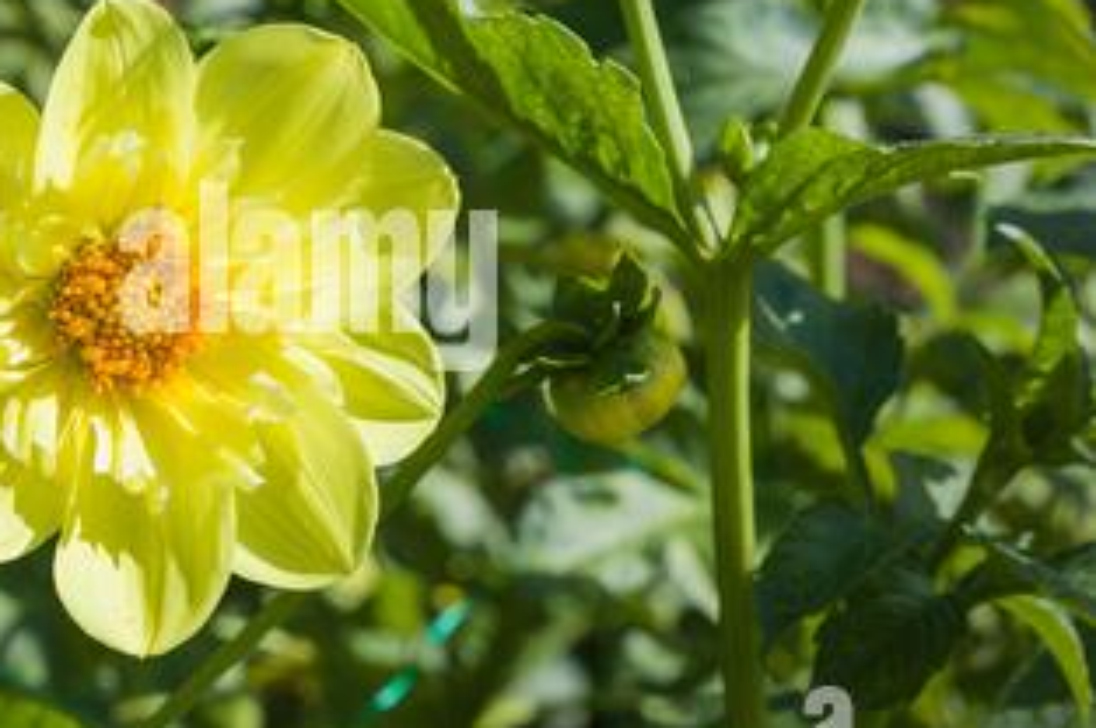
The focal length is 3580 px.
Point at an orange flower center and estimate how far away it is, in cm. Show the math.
Position in the image: (127, 309)
Endpoints: (85, 243), (166, 376)
Size in the image = √((166 − 85)² + (376 − 243)²) = 156 px
Actual size ≈ 2.3 cm
Depth = focal length × actual size / size in the image = 3580 × 2.3 / 156 = 52.8 cm
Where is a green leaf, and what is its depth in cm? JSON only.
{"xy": [484, 57], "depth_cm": 53.2}
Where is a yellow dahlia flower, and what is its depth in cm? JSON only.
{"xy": [145, 320], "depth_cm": 53.5}
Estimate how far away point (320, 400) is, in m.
0.533
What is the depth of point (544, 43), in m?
0.522
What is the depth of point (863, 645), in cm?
54.5
